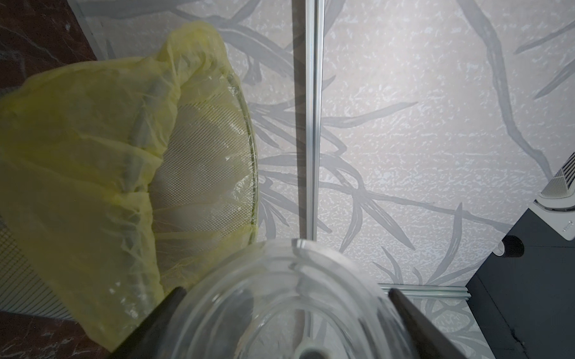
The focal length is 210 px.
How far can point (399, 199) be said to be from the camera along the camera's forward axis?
566 millimetres

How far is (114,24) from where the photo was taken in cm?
38.6

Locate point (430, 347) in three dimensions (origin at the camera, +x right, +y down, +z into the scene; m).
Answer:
(0.042, 0.046, 0.062)

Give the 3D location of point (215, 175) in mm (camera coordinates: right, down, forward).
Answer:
(-117, -7, 357)

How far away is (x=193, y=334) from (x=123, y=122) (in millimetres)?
101

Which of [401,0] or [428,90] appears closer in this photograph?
[401,0]

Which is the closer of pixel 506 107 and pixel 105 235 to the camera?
pixel 105 235

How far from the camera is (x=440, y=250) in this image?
667 millimetres

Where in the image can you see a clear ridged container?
(286, 306)

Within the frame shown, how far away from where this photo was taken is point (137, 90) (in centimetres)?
11.9

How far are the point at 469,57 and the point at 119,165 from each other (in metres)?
0.518

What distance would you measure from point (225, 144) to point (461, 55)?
43.1 centimetres

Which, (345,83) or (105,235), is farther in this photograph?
(345,83)

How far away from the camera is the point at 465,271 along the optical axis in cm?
71.5

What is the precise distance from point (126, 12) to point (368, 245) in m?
0.778

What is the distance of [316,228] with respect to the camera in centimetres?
61.4

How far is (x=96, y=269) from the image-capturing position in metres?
0.107

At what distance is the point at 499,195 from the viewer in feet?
1.722
